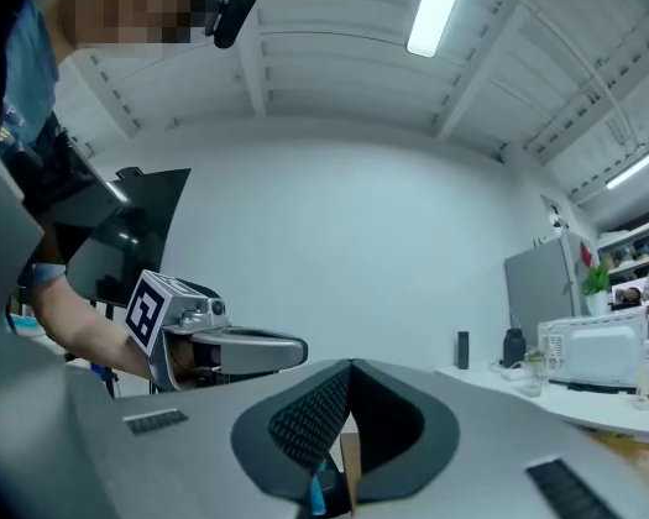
1. Camera distance of the surface at (x=344, y=244), in inches? Just the number.
44.0
2. Who's farther from the camera here, the surface at (x=277, y=161) or the surface at (x=398, y=234)?
surface at (x=277, y=161)
3. The surface at (x=476, y=282) closer than 20 inches to the lens?
no
4. Determine whether the surface at (x=480, y=295) is located at a distance greater than 90 inches from the camera.
no
5. How far does the camera sit from the surface at (x=360, y=131), in inches? Just the number.
55.5
6. Measure the straight-line distance from the surface at (x=480, y=295) to the surface at (x=277, y=161). I need it in inches. Just the number.
68.9
